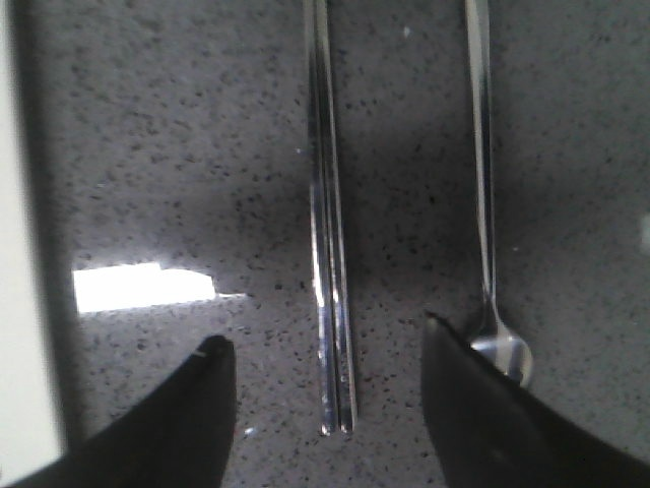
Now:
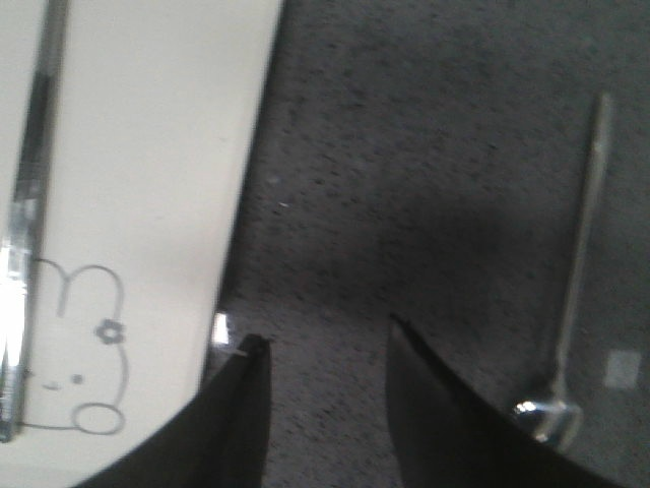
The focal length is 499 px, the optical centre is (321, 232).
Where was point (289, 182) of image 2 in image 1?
[99, 157]
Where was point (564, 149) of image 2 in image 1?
[436, 31]
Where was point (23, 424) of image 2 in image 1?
out of view
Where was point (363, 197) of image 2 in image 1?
[197, 154]
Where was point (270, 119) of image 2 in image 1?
[51, 84]
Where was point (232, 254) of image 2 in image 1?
[54, 262]
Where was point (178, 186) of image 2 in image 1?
out of view
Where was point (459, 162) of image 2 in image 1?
[307, 80]
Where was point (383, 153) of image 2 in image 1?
[207, 92]
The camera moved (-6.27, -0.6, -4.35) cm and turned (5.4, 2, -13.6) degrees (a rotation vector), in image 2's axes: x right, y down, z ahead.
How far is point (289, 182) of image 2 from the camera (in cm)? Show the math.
Same point in image 1: (99, 157)
Lens distortion: small
With the camera's turn undone = (99, 157) rotated by (-5.4, -2, 13.6) degrees = (100, 151)
Parallax in x = 100 - 289 = -189 px
Pixels from centre = 100 - 321 = -221 px
Depth = (focal length * move right - pixels from centre * move ahead) / parallax = (499 * (-6.27) - (-221) * (-4.35)) / (-189) = (-3128.73 - 961.35) / (-189) = -4090.08 / (-189) = 21.6 cm
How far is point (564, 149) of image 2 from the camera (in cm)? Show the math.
Same point in image 1: (436, 31)
Lens distortion: small
With the camera's turn undone = (436, 31) rotated by (-5.4, -2, 13.6) degrees = (452, 114)
Parallax in x = 452 - 564 = -112 px
Pixels from centre = 452 - 321 = 131 px
Depth = (focal length * move right - pixels from centre * move ahead) / parallax = (499 * (-6.27) - 131 * (-4.35)) / (-112) = (-3128.73 - (-569.85)) / (-112) = -2558.88 / (-112) = 22.8 cm
